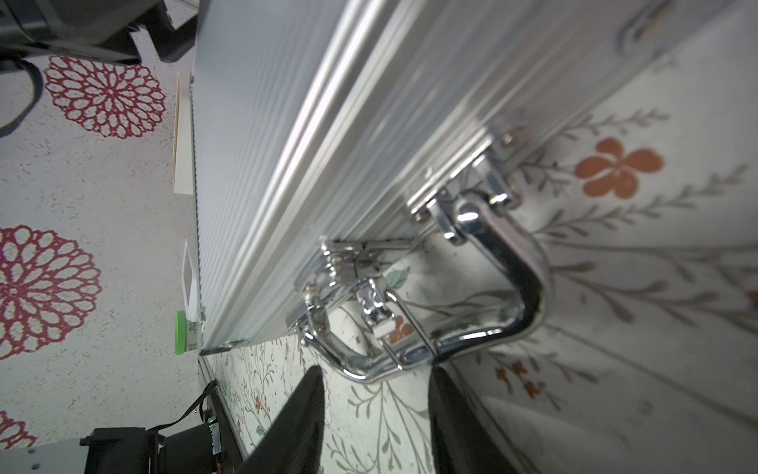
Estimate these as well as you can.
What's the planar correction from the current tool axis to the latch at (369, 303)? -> left 0.3 centimetres and up 2.4 centimetres
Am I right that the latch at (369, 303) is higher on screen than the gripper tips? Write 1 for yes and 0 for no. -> 1
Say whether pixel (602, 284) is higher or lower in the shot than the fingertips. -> higher
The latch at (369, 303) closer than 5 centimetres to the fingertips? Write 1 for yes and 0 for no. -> 1
